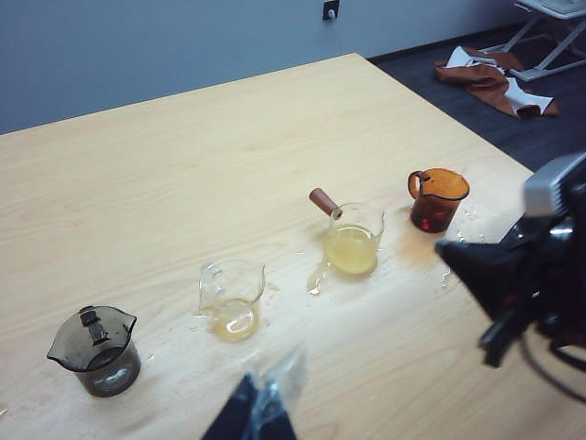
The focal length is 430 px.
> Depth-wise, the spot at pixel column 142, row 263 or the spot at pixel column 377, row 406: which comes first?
the spot at pixel column 377, row 406
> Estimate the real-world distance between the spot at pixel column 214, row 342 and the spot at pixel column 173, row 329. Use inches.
1.7 in
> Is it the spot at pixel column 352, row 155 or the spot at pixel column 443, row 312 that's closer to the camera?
the spot at pixel column 443, row 312
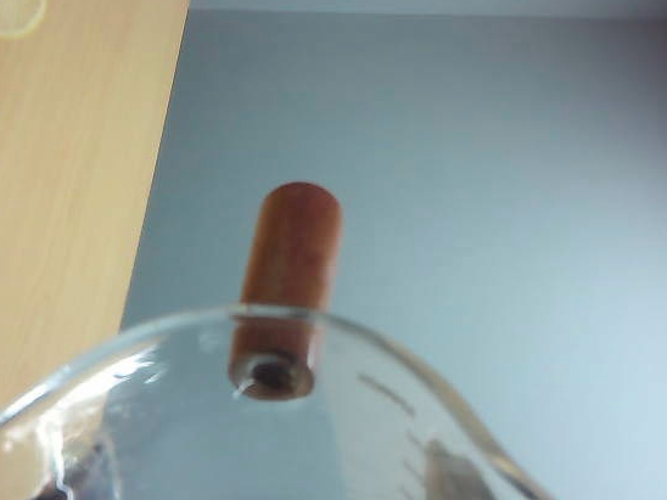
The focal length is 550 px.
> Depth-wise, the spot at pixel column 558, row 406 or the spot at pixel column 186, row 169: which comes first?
the spot at pixel column 558, row 406
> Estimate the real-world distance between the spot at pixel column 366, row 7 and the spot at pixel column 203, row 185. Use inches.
41.3 in
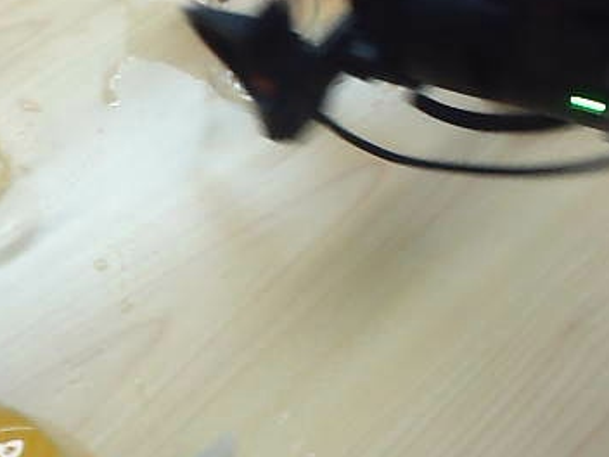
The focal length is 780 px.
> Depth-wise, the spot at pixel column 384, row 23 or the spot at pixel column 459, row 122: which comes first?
the spot at pixel column 384, row 23
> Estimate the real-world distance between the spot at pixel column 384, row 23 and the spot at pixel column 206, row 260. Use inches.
6.0 in
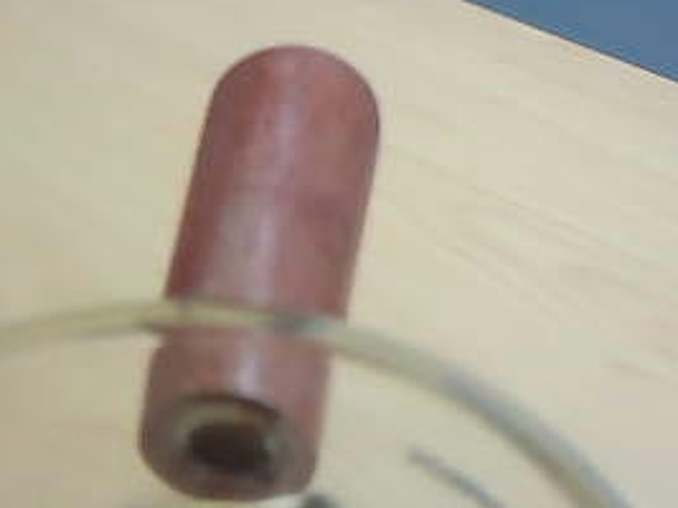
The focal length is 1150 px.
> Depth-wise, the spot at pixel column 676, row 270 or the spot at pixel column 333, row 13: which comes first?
the spot at pixel column 676, row 270
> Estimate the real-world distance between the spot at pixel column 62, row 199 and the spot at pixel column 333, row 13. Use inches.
9.8 in
